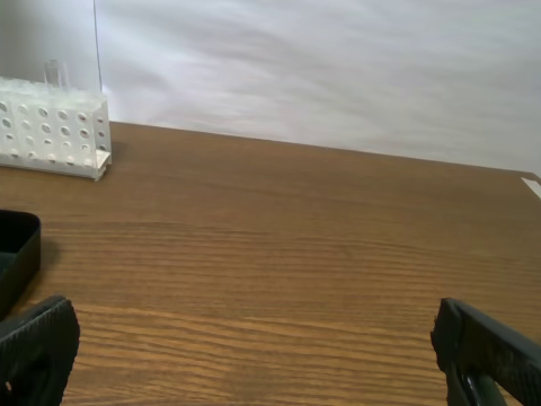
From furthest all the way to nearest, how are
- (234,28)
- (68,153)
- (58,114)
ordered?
(234,28) > (68,153) > (58,114)

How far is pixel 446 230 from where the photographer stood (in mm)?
479

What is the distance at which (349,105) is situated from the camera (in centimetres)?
60.5

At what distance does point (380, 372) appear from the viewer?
0.939 ft

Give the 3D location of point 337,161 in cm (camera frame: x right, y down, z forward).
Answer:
(10.7, -6.6, 60.2)

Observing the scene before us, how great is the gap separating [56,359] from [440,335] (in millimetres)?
97

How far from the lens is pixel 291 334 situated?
0.30 metres

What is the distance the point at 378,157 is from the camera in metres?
0.65

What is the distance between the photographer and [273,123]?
2.028ft

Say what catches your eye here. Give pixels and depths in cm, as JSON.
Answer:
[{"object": "rack", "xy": [19, 124], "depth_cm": 40.4}]

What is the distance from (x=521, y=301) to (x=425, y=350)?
0.487 ft

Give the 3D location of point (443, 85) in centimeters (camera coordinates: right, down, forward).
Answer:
(27.1, -18.5, 59.1)

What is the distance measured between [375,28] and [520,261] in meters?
0.36

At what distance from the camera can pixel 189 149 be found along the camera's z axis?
1.824 feet

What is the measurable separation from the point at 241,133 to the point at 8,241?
15.38 inches

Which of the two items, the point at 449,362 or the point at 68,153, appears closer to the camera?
the point at 449,362

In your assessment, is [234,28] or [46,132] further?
[234,28]

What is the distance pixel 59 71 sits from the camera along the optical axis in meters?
0.55
